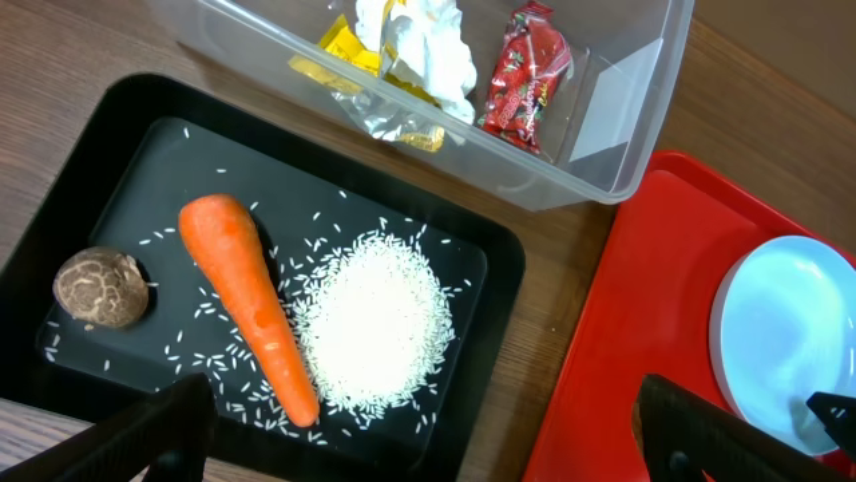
Prompt: Which way should the gripper move sideways to bump into the red wrapper, right or left, from the camera's view?
Response: right

Prompt: After a quarter turn clockwise, is the carrot above or below the red wrapper?
Response: above

Prompt: If the picture were flipped upside down, would the carrot be below the red wrapper?
Response: no

Prompt: Which side should I shove the carrot from, right or left, so it slides out of the frame across the closer side edge?
Response: right

